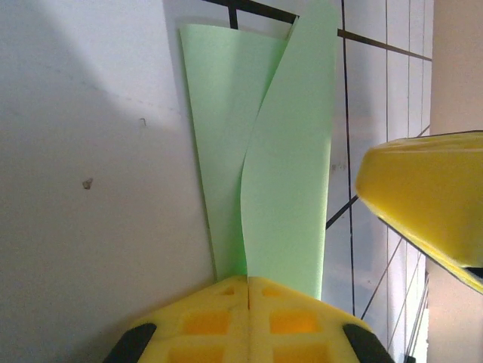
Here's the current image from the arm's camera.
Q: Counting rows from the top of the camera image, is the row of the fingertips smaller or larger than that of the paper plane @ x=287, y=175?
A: Larger.
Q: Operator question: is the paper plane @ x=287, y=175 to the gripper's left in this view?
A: No.
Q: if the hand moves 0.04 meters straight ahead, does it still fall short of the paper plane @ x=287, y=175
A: No.
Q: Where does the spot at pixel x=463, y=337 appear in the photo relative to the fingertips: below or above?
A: Below.
